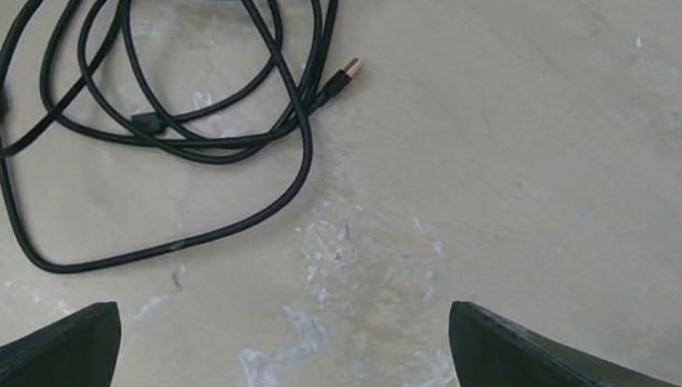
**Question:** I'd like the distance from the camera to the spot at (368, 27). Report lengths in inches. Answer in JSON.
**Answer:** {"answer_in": 14.8}

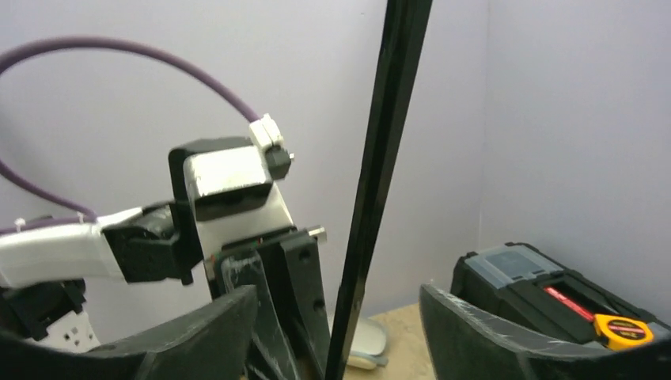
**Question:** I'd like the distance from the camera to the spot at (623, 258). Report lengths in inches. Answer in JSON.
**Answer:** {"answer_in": 21.6}

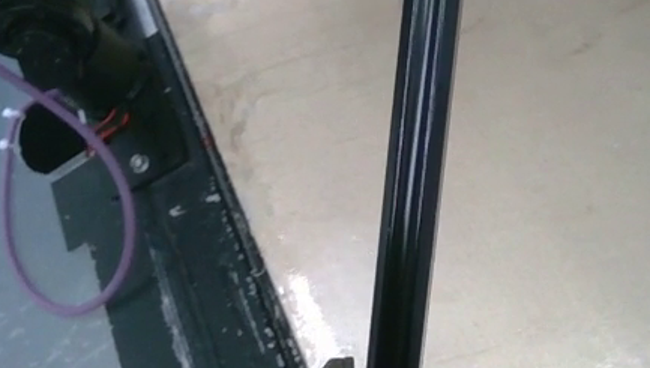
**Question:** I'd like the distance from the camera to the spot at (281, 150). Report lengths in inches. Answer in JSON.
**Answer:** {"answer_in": 19.0}

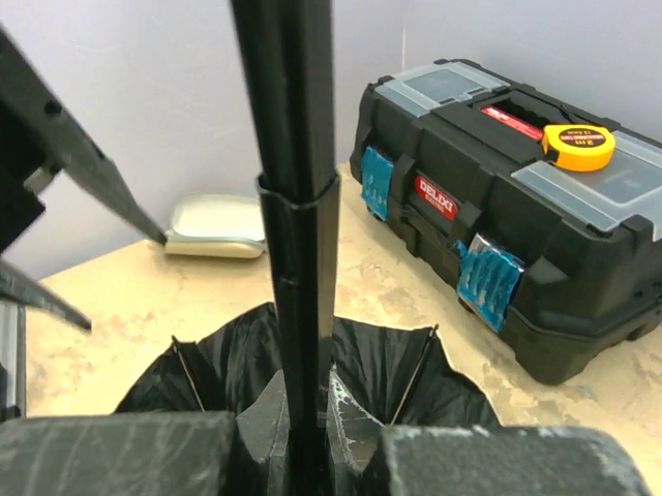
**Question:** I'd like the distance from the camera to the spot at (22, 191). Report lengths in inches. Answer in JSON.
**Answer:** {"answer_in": 8.9}

